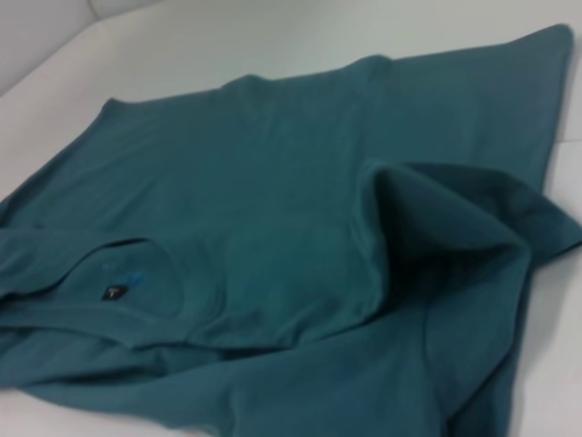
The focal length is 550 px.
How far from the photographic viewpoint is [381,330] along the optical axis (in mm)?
273

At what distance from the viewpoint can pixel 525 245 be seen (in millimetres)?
275

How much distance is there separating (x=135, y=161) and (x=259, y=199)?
201 mm

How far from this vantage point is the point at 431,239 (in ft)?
0.92

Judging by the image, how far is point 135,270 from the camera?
411mm

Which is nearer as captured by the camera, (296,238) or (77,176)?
(296,238)

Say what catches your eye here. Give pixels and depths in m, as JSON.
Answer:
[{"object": "bunched sleeve", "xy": [455, 219], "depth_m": 0.268}, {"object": "shirt", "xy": [274, 209], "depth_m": 0.408}]

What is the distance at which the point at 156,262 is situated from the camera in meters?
0.41

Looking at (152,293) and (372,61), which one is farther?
(372,61)

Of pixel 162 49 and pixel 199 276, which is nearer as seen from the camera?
pixel 199 276

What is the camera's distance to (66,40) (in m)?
1.10

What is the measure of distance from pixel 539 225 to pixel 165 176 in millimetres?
339

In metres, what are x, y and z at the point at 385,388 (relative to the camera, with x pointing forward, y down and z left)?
(0.251, 0.076, -0.040)

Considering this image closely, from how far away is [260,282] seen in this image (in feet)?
1.14

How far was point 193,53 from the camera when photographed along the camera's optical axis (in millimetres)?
778

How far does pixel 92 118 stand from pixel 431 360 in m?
0.60

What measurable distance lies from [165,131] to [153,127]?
0.03m

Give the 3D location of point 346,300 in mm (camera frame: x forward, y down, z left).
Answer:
(308, 45, -28)
